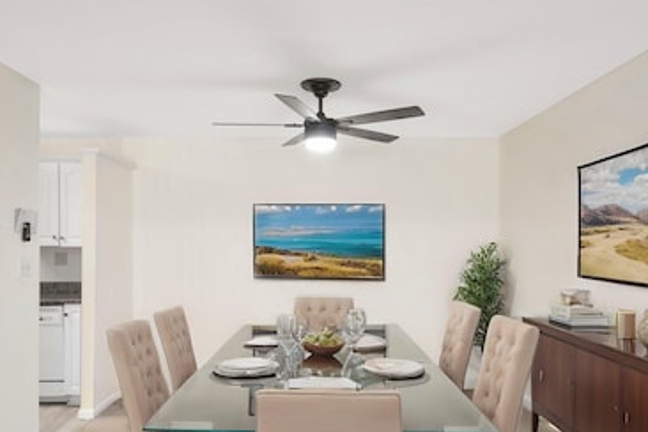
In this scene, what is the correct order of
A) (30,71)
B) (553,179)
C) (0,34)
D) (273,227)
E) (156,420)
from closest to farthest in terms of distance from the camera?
(156,420)
(0,34)
(30,71)
(553,179)
(273,227)

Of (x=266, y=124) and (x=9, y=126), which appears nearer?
(x=9, y=126)

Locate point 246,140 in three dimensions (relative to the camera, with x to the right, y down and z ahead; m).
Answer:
(-0.75, -0.71, 5.59)

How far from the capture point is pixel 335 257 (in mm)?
5521

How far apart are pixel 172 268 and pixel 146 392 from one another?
3191mm

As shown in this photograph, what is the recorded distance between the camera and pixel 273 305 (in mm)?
5476

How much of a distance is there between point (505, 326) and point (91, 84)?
297 cm

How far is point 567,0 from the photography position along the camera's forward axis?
2.62 m

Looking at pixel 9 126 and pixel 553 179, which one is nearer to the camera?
pixel 9 126

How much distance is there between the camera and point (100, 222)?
4777 millimetres

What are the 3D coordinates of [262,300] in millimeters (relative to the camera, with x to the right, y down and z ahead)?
(-592, 819, 5484)

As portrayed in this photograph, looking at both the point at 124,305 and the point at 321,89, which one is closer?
the point at 321,89

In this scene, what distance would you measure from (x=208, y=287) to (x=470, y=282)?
2473 millimetres

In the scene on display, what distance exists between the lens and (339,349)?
2.98 meters

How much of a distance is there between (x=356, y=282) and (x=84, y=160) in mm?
2667

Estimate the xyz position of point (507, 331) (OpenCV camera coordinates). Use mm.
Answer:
(837, 535, 2622)

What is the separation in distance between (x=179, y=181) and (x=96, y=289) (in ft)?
4.53

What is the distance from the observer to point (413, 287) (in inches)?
218

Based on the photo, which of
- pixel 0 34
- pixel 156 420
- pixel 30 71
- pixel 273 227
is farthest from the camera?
pixel 273 227

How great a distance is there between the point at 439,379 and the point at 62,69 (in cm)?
281

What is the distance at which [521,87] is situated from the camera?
3.96m

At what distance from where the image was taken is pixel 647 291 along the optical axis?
3221mm

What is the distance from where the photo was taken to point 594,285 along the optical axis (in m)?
3.81
